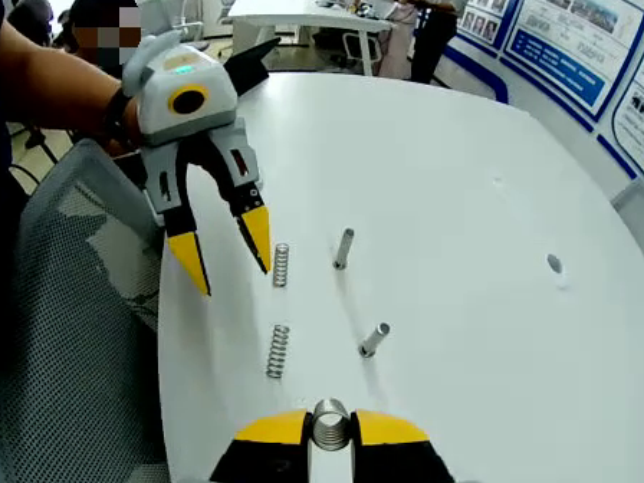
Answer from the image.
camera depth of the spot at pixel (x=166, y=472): 21 cm
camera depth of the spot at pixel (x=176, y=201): 20 cm
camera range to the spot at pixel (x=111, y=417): 20 cm
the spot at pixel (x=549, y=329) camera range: 33 cm
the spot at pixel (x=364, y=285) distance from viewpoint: 34 cm
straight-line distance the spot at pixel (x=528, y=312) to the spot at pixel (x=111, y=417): 51 cm
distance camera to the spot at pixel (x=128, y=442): 20 cm
